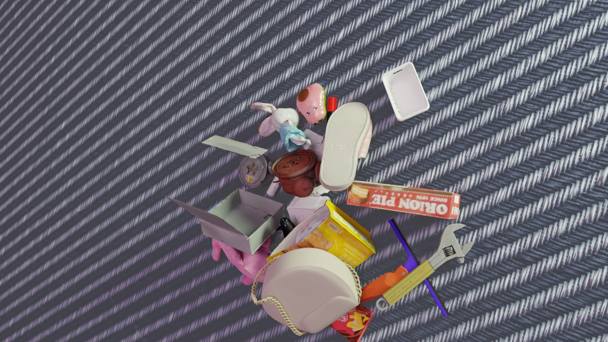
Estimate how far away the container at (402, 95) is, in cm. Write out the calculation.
Edge pixels: (394, 68), (414, 116)
Actual size parallel to the image plane ≈ 12.6 cm
Size in pixels = sqrt((414 - 394)^2 + (116 - 68)^2) = 52 px
Focal length ≈ 440 px
Depth = focal length * actual size / size in pixels = 440 * 12.6 / 52 = 106.6 cm
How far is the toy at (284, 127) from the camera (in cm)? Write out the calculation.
Edge pixels: (250, 104), (310, 148)
Actual size parallel to the image plane ≈ 19.6 cm
Size in pixels = sqrt((310 - 250)^2 + (148 - 104)^2) = 74 px
Depth = focal length * actual size / size in pixels = 440 * 19.6 / 74 = 116.5 cm
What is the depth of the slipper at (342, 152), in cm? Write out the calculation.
Edge pixels: (353, 102), (339, 191)
Actual size parallel to the image plane ≈ 22.2 cm
Size in pixels = sqrt((353 - 339)^2 + (191 - 102)^2) = 90 px
Depth = focal length * actual size / size in pixels = 440 * 22.2 / 90 = 108.5 cm
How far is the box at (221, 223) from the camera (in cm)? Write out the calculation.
Edge pixels: (166, 197), (267, 237)
Actual size parallel to the image plane ≈ 26.8 cm
Size in pixels = sqrt((267 - 166)^2 + (237 - 197)^2) = 109 px
Depth = focal length * actual size / size in pixels = 440 * 26.8 / 109 = 108.2 cm
